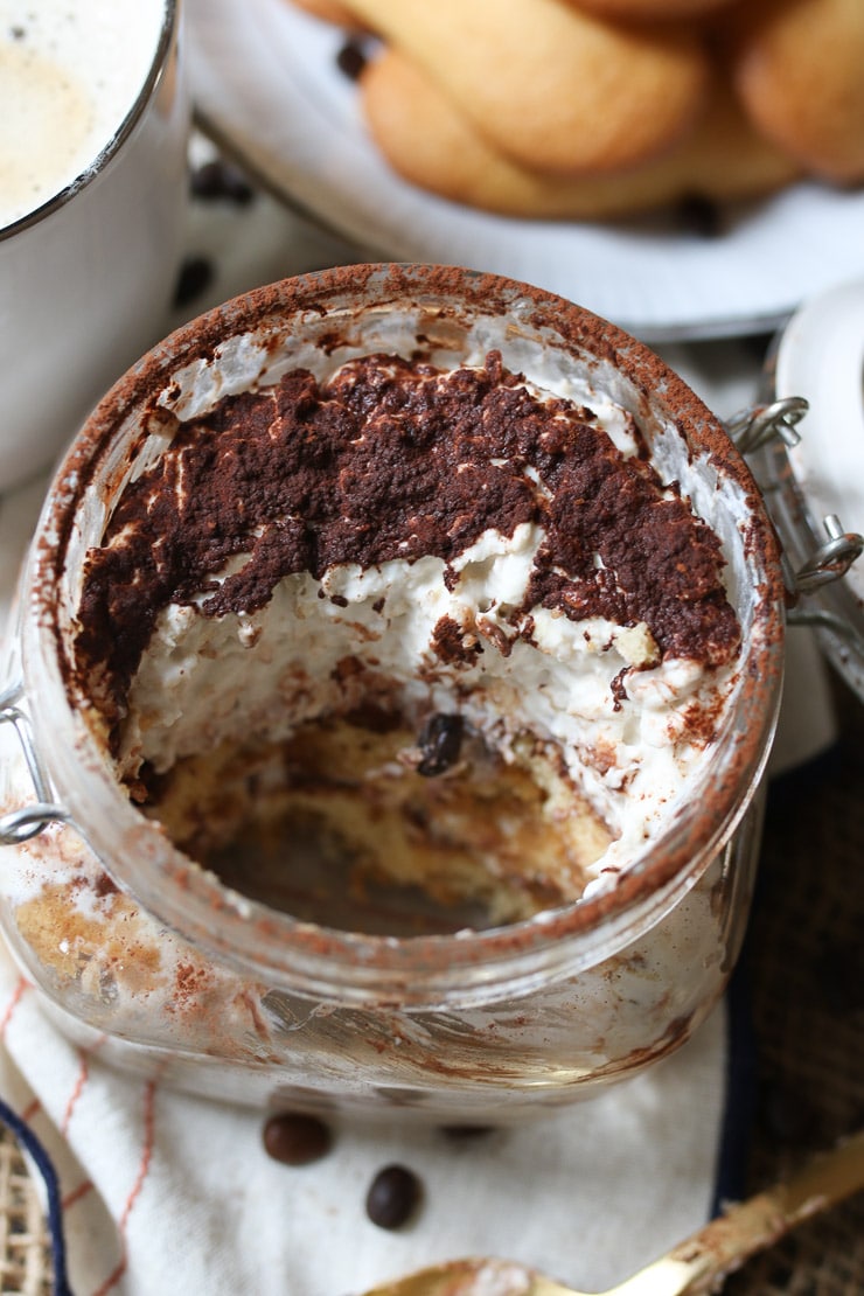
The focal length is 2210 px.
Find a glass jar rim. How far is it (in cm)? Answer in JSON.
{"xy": [353, 949], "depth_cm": 25.8}
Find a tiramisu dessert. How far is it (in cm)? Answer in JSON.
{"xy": [405, 640], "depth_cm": 30.5}
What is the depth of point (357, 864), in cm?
35.9
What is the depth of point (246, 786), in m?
0.340
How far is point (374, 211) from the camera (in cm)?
37.3
